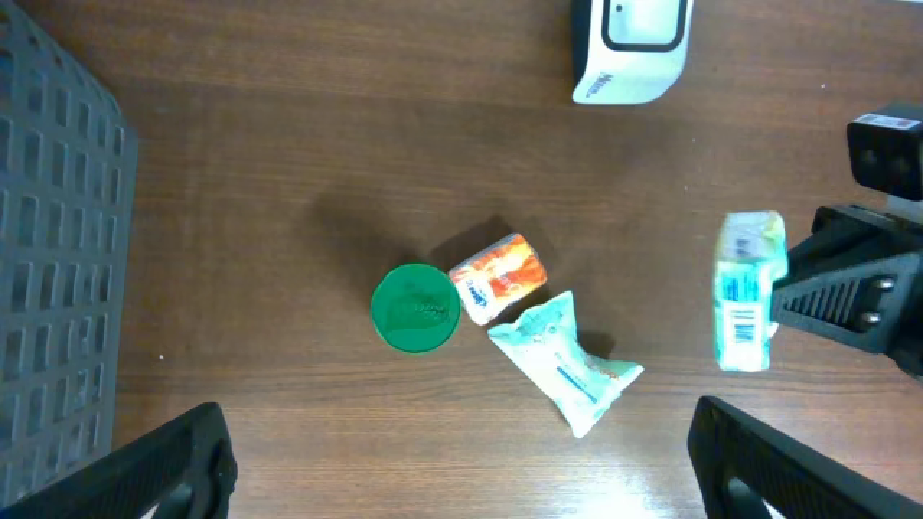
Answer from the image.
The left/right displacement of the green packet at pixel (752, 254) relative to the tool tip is 143 mm right.
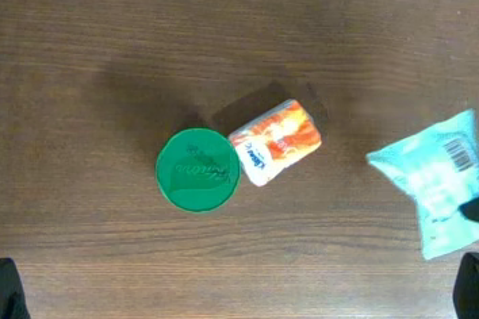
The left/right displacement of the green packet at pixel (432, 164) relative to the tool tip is 147 mm right.
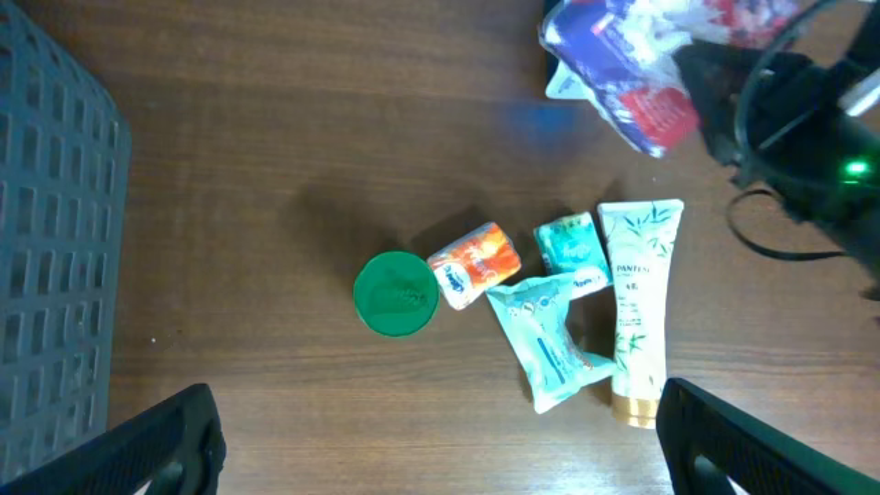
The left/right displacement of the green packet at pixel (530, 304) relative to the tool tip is 79 mm right.
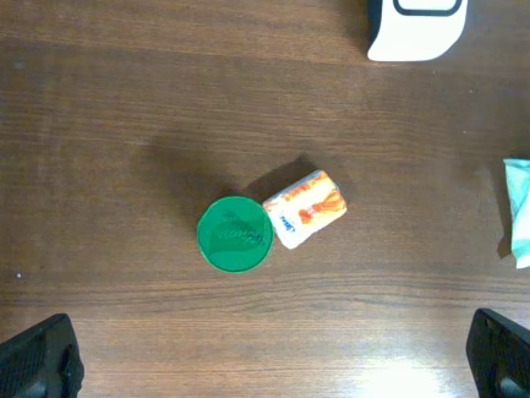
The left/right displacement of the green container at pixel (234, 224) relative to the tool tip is 35 mm left.
